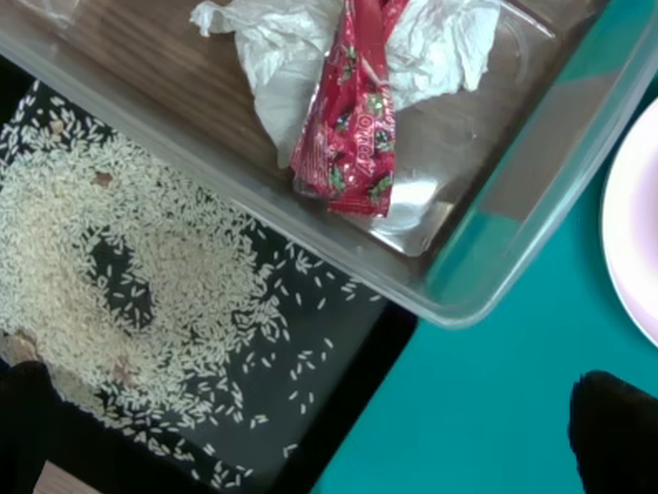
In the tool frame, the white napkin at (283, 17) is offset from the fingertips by one inch to the left, one inch up and eight inches forward.
